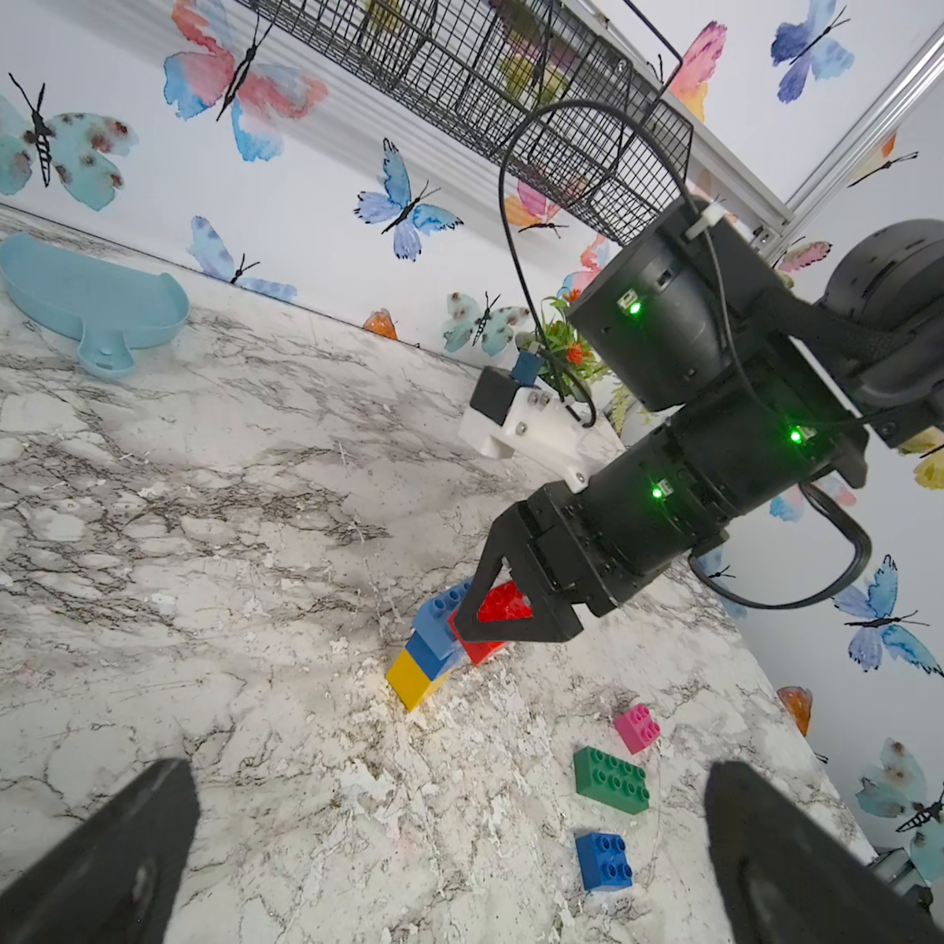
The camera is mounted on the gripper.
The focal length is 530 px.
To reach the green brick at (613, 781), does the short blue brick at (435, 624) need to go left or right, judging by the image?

right

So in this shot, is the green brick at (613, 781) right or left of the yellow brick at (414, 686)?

right

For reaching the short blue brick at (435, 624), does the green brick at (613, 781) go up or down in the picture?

up

